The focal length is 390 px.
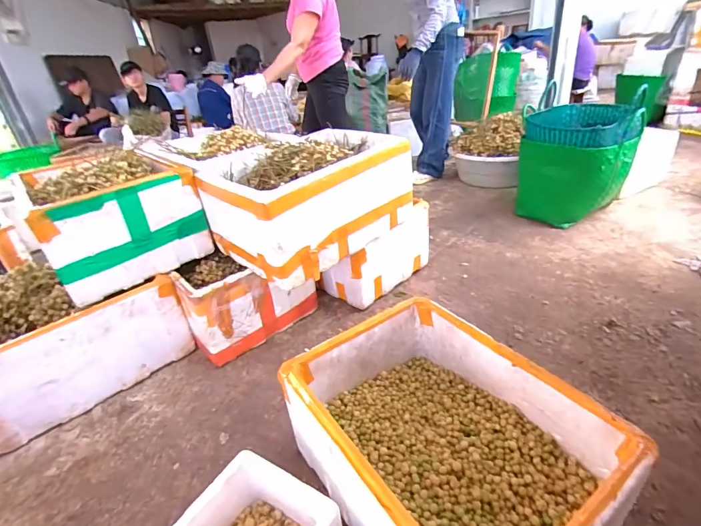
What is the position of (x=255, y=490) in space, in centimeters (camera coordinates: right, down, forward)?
(-20.1, 47.9, 81.6)

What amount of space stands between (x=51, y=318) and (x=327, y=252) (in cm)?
78.3

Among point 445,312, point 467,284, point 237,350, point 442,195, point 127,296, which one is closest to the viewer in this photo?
point 445,312

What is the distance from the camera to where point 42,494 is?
89.2 centimetres

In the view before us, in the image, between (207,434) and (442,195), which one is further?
(442,195)

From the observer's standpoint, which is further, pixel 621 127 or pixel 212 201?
pixel 621 127

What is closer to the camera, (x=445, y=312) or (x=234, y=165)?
(x=445, y=312)

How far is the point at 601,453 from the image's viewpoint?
0.74m

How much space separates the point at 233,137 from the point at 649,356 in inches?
62.18

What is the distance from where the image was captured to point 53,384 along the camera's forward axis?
1041mm

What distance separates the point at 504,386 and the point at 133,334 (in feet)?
3.43

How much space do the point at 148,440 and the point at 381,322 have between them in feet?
2.29

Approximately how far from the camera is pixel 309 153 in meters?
1.21

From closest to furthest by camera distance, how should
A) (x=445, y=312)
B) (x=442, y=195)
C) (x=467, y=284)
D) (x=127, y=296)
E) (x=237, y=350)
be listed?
(x=445, y=312) → (x=127, y=296) → (x=237, y=350) → (x=467, y=284) → (x=442, y=195)

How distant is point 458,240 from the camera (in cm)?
183.9

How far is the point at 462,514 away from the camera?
0.65m

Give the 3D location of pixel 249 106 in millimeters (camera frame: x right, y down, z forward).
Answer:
(-594, -916, 2265)

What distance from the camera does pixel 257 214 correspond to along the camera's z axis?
3.208 feet

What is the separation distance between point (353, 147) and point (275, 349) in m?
0.76

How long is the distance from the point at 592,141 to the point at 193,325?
67.32 inches

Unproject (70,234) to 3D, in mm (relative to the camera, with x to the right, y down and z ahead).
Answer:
(-724, -73, 1000)

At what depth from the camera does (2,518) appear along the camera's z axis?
859 mm

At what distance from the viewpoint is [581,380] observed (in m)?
1.11
